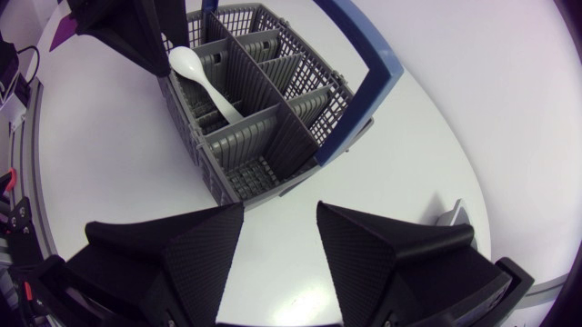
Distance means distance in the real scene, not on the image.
(1) What's the straight distance from point <117, 171> over to point <317, 98>? A rough figure will do.
Solution: Straight line: 26 centimetres.
(2) Say how far point <247, 163> is from point <134, 68>. A rough figure will do.
Solution: It's about 27 centimetres.
(3) Can you estimate how far point <224, 78> is from point <282, 209>? A rough figure will do.
Solution: The distance is about 18 centimetres.
(4) Which is the more faraway one, point <134, 68> or point <117, 171>?
Solution: Point <134, 68>, I'd say.
(5) Is point <224, 78> at less than 10 centimetres from the camera?
Solution: nope
(6) distance camera point <247, 163>
A rough figure will do.
Solution: I'd estimate 25 centimetres.
